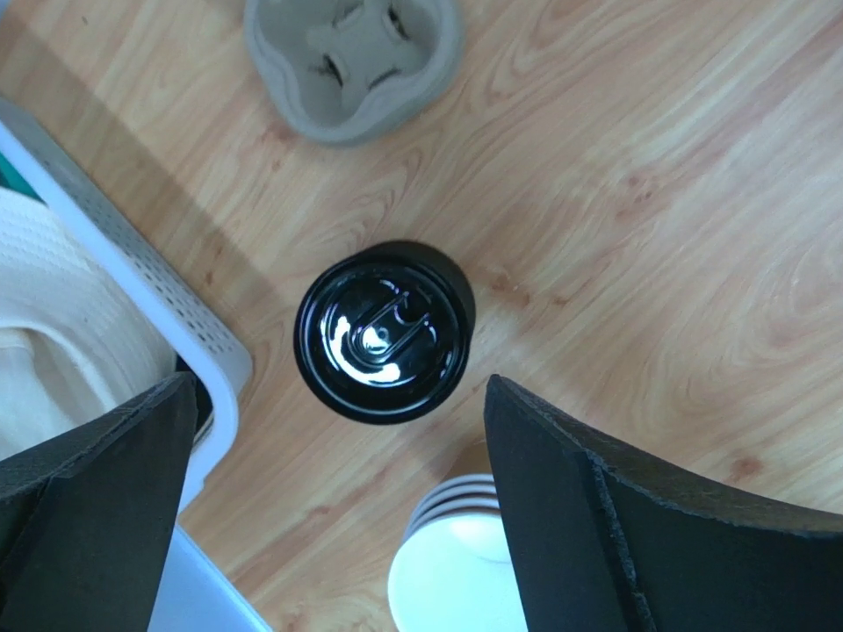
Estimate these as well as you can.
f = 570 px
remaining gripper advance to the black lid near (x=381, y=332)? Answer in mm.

About 104 millimeters

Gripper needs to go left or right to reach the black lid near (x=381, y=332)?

Right

